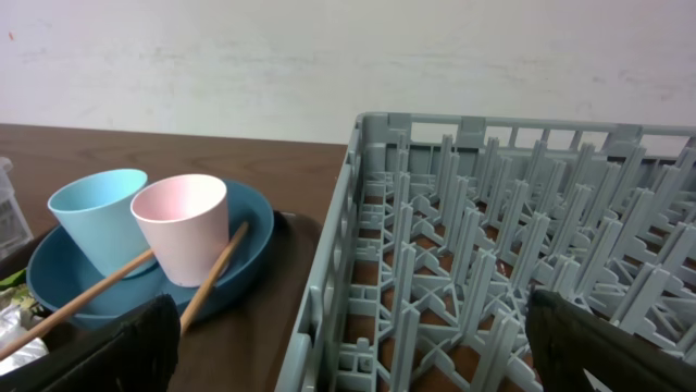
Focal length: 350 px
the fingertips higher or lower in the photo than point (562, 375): higher
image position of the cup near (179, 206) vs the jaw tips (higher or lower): higher
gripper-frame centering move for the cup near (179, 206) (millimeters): 153 to the left, then 73 down
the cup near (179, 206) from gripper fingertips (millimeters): 275
